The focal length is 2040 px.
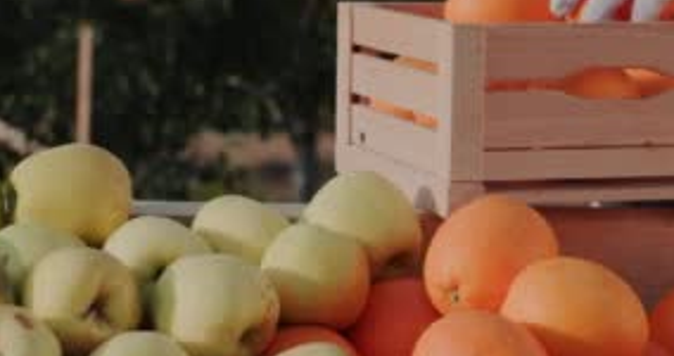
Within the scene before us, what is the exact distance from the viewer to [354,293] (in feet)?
7.83

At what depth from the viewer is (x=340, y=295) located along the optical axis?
7.79 feet

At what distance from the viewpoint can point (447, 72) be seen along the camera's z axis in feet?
8.15

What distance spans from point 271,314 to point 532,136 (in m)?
0.45

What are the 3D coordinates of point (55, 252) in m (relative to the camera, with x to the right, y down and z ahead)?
(-0.32, 0.08, 2.30)

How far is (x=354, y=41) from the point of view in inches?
113

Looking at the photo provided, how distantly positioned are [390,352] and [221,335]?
9.1 inches

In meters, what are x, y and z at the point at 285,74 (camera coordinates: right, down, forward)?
(-0.17, -0.34, 6.73)

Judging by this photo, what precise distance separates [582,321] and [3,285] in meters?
0.65

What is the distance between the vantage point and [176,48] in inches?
261

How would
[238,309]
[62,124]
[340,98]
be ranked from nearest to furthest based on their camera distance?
[238,309] < [340,98] < [62,124]

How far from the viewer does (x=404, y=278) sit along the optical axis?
2521 mm

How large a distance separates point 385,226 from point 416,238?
5cm

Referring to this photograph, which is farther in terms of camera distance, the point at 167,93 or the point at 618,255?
the point at 167,93

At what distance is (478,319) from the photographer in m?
2.14

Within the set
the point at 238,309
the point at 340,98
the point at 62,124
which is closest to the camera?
the point at 238,309

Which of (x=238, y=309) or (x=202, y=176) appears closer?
(x=238, y=309)

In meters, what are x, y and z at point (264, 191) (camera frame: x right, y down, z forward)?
(-0.30, 0.05, 8.51)

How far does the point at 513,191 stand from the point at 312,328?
357 mm

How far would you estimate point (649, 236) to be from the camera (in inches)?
104

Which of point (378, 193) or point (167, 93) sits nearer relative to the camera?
point (378, 193)

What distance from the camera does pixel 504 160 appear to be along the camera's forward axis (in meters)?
2.55

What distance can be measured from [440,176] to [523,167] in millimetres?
105
